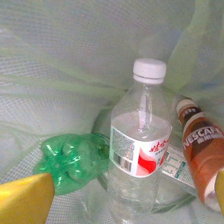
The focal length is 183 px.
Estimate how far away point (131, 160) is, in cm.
19.6
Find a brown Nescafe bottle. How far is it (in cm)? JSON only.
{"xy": [206, 149], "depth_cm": 19.3}
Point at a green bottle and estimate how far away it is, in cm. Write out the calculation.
Position in the image: (71, 161)
Edge pixels: (70, 134), (71, 191)
Span in the image = sqrt((71 - 70)**2 + (191 - 134)**2) = 57 px
Real span ~ 6.0 cm
Distance from the camera = focal length * real span / span in the image = 183 * 6.0 / 57 = 19.3 cm
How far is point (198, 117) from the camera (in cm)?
22.9
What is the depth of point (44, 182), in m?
0.085
